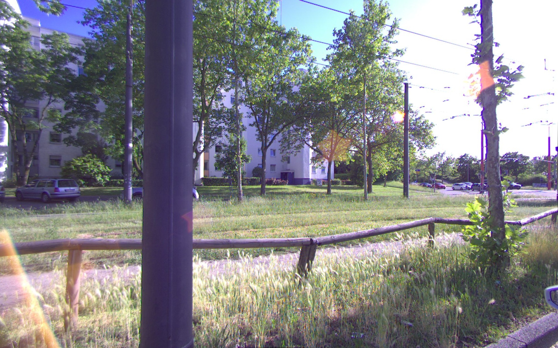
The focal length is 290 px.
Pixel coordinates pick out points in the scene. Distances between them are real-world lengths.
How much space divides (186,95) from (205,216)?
8442 mm

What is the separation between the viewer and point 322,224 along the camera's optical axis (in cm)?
853

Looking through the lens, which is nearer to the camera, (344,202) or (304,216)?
(304,216)

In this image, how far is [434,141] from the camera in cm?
3211

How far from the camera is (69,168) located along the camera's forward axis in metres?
31.6

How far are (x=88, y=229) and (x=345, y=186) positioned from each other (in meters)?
41.3

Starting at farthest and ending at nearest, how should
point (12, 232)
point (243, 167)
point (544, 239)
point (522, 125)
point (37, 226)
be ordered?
point (243, 167) > point (522, 125) > point (37, 226) > point (12, 232) > point (544, 239)

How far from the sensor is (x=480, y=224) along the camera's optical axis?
4354 millimetres

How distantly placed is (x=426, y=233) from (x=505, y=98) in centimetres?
418

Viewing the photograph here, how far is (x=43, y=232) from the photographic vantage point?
254 inches

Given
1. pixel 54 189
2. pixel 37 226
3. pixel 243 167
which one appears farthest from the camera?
pixel 243 167

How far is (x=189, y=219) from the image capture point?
30.2 ft

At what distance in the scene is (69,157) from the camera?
3568cm

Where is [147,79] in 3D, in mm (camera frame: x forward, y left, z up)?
(1790, 836, 582)

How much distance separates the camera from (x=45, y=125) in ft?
91.1

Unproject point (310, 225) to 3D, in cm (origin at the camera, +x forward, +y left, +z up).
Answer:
(822, -84, -135)

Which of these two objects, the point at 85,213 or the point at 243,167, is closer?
the point at 85,213

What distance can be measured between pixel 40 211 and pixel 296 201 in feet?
33.7

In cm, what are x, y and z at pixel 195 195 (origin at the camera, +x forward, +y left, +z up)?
(1410, 423, -93)

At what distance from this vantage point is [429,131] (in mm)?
30964

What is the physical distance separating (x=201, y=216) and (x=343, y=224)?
16.2 ft

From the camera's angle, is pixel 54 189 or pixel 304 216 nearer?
pixel 304 216

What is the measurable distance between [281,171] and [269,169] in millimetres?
2698
